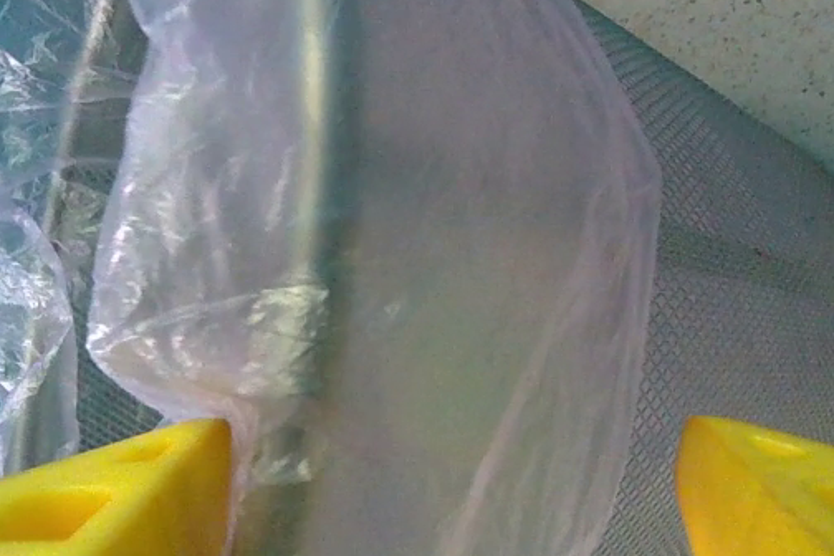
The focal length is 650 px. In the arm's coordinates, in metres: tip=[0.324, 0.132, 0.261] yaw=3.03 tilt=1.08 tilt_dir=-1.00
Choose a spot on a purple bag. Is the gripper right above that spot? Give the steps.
Purple bag: pixel (378, 220)
Spot straight below the gripper: (455, 450)
Offset right in the picture ≈ 0.010 m, ignoring height (the point only appears left of the landing spot because of the viewpoint)
Offset up in the picture ≈ 0.029 m
Picture right, in the arm's axes = (cos(yaw), sin(yaw)) = (cos(3.03), sin(3.03)) = (-0.994, 0.111)
Picture up, in the arm's axes = (-sin(yaw), cos(yaw)) = (-0.111, -0.994)
Move = offset right × picture right + offset up × picture up = 0.010 × (-0.994, 0.111) + 0.029 × (-0.111, -0.994) = (-0.013, -0.028) m
Goal = tip + move = (0.324, 0.132) + (-0.013, -0.028) = (0.311, 0.104) m
Length of the move = √((-0.013)² + (-0.028)²) = 0.031 m
Lined up (within 0.02 m)? 0.031 ≥ 0.02, so no
